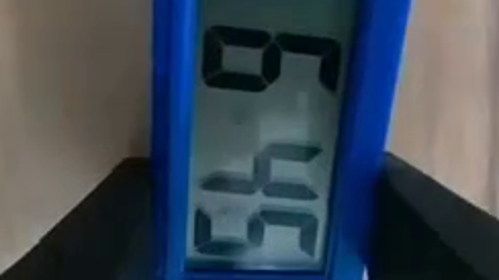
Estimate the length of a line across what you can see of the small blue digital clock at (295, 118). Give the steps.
Physical size ≈ 3.2 cm
Edges: (152, 117), (389, 120)
Size in pixels = √((389 - 152)² + (120 - 117)²) = 237 px
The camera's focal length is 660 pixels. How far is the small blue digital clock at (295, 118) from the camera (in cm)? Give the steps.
Distance = focal length × physical size / size in pixels = 660 × 3.2 / 237 = 8.9 cm
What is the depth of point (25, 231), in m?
0.117
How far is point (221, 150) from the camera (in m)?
0.093
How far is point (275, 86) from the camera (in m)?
0.090
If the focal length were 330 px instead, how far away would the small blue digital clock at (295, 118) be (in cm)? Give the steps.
Distance = focal length × physical size / size in pixels = 330 × 3.2 / 237 = 4.5 cm
